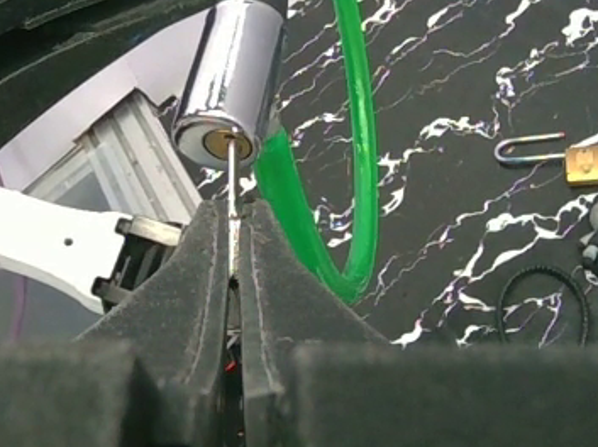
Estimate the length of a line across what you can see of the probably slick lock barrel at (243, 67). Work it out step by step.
True size ≈ 1.9 cm
Edge pixels: (196, 55), (276, 76)
Size in pixels = sqrt((276 - 196)^2 + (76 - 55)^2) = 83 px
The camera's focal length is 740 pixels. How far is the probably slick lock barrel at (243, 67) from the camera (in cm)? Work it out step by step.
Distance from the camera = focal length * true size / size in pixels = 740 * 1.9 / 83 = 16.9 cm
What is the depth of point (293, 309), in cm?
8.9
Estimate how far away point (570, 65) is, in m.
0.60
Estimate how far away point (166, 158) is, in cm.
77.2
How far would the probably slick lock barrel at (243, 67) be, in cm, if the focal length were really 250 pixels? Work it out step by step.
Distance from the camera = focal length * true size / size in pixels = 250 * 1.9 / 83 = 5.7 cm
